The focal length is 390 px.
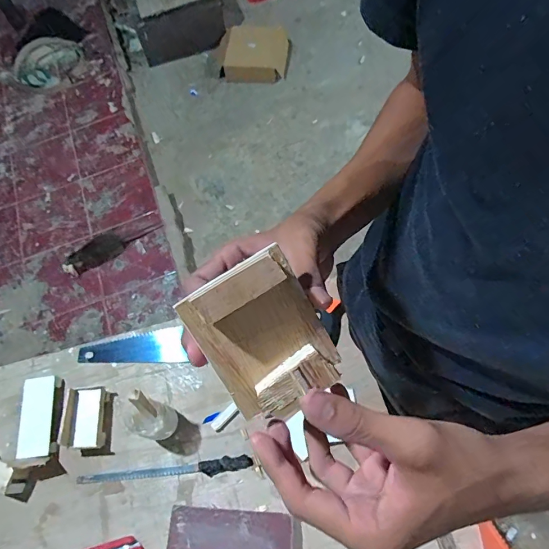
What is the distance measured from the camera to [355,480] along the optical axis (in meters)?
0.259

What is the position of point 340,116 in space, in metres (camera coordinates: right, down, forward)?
(0.296, -0.726, 1.852)

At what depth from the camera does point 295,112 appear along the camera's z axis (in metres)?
1.880

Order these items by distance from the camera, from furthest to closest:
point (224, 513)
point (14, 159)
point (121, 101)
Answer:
point (121, 101) → point (14, 159) → point (224, 513)

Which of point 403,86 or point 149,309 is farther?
point 149,309

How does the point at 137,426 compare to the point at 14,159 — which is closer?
the point at 137,426

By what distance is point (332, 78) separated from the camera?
193.2cm

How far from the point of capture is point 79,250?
146.7cm

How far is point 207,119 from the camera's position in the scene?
1.902m

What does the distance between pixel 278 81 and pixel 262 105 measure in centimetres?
17.0

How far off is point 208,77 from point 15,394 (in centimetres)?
173.8

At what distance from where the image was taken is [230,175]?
1.797 meters

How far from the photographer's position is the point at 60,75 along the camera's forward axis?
6.038ft

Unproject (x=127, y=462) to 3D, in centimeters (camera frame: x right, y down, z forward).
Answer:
(-26.5, 33.8, 68.2)

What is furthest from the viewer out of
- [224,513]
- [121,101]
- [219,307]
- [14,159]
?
[121,101]

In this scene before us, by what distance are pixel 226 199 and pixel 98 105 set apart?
30.51 inches

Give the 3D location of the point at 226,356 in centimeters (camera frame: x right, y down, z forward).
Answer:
(-3.1, 5.2, 24.4)

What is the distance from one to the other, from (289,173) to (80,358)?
127.6cm

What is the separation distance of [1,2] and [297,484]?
2.477 metres

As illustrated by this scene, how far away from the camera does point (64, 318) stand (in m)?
1.414

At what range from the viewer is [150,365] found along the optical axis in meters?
0.753

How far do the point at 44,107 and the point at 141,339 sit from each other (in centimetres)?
158.5

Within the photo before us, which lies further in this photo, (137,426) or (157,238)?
(157,238)
